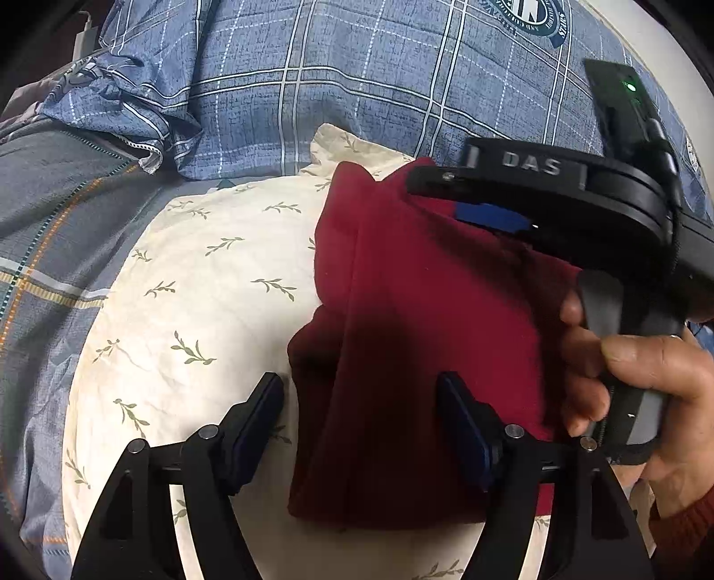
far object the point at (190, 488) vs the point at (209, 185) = point at (209, 185)
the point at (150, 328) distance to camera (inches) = 3.9
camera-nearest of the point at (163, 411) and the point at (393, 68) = point at (163, 411)
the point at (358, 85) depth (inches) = 7.2
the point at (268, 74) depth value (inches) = 6.7
